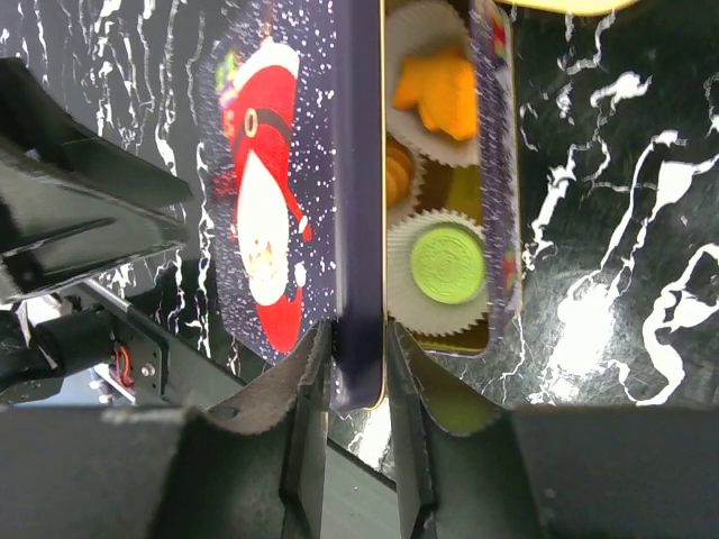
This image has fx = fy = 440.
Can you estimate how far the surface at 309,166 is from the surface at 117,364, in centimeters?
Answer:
Around 45.4 centimeters.
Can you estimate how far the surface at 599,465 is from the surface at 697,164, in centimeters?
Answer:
Around 21.7 centimeters.
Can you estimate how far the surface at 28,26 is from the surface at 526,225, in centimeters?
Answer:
Around 53.4 centimeters.
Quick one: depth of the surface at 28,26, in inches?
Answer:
Around 17.7 inches.
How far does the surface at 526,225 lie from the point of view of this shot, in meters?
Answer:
Around 0.237 meters.
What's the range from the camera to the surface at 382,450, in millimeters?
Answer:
Around 329 millimeters.
